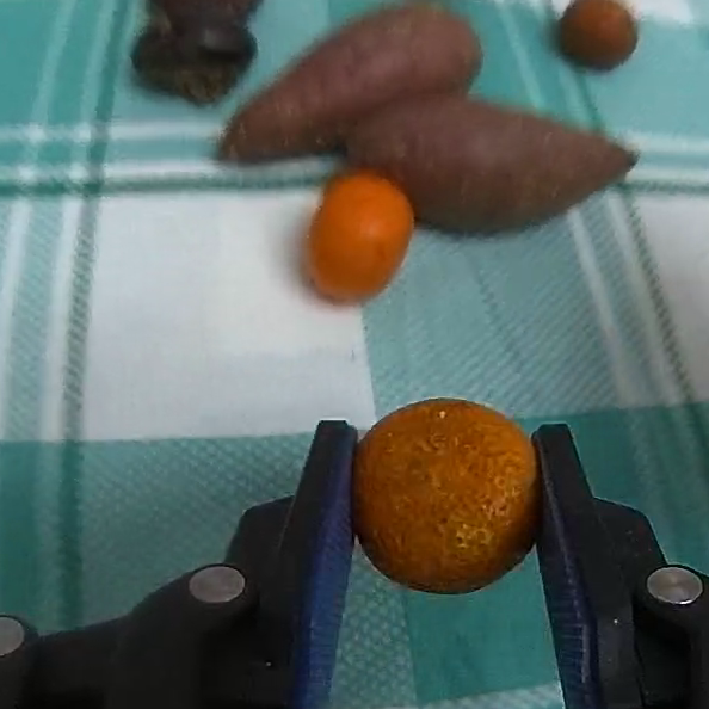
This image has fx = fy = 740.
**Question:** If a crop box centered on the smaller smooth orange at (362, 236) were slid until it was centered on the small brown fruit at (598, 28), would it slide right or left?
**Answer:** Right.

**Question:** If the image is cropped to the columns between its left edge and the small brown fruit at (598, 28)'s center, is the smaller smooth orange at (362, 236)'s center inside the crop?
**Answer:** Yes.

